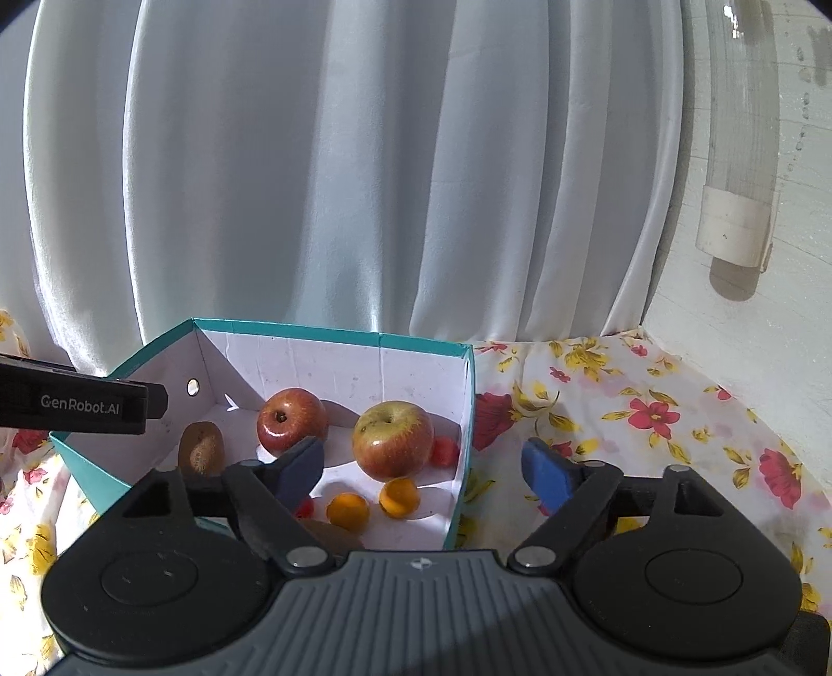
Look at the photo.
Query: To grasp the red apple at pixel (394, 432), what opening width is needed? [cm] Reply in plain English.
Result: The red apple at pixel (394, 432) is approximately 6.6 cm in width.
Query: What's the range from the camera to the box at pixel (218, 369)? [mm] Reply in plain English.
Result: Along the camera's viewing axis, the box at pixel (218, 369) is 376 mm out.
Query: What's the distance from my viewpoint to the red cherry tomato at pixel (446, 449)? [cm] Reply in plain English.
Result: The z-distance from the camera to the red cherry tomato at pixel (446, 449) is 32.7 cm.
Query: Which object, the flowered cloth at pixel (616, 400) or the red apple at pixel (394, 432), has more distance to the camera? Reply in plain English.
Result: As for the flowered cloth at pixel (616, 400) and the red apple at pixel (394, 432), the farther away is the flowered cloth.
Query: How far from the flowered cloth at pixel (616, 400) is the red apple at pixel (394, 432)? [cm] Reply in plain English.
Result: The estimated distance from the flowered cloth at pixel (616, 400) to the red apple at pixel (394, 432) is 29.1 cm.
